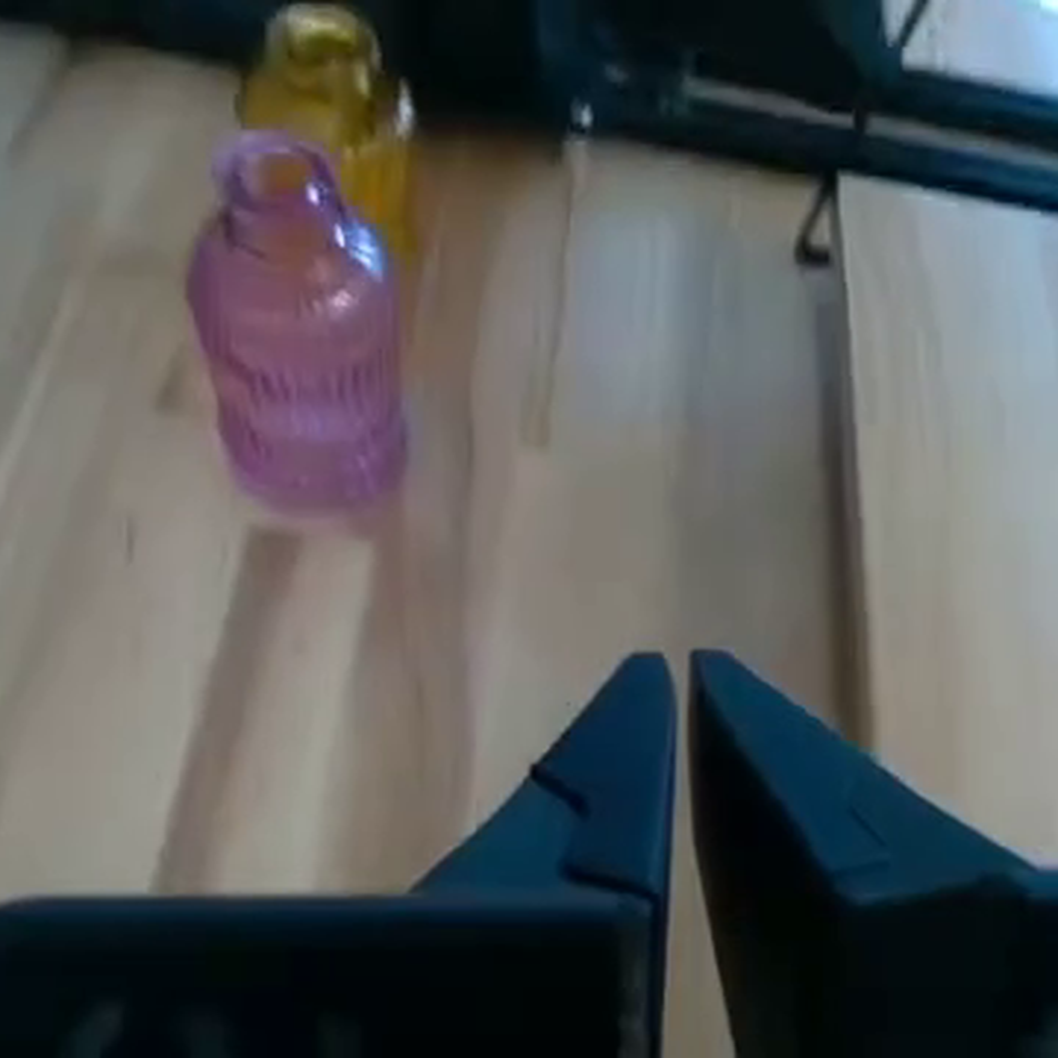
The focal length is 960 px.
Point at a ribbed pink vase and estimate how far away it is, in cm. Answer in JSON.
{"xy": [286, 283], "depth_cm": 25.9}
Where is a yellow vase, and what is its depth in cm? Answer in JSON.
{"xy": [318, 92], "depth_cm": 31.5}
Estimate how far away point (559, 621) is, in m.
0.333
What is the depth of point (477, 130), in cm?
43.3
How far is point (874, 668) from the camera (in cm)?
29.7
